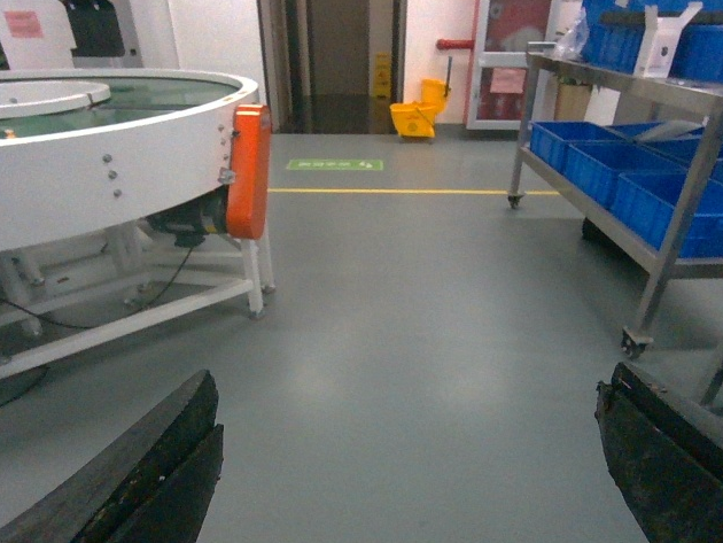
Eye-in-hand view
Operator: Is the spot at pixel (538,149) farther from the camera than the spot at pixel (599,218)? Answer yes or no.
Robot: yes
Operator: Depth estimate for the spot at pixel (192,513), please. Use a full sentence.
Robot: Along the camera's viewing axis, the spot at pixel (192,513) is 0.09 meters out.
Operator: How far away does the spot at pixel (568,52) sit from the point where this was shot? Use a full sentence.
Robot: The distance from the camera to the spot at pixel (568,52) is 2.27 meters.
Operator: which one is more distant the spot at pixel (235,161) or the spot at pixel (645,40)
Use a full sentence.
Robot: Of the spot at pixel (235,161) and the spot at pixel (645,40), the one farther from the camera is the spot at pixel (645,40).
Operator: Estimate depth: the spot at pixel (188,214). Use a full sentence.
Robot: The camera sees the spot at pixel (188,214) at a depth of 1.54 meters.
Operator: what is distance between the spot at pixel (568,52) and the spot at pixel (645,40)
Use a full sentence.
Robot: Measured in 3D, the distance from the spot at pixel (568,52) to the spot at pixel (645,40) is 0.56 meters.
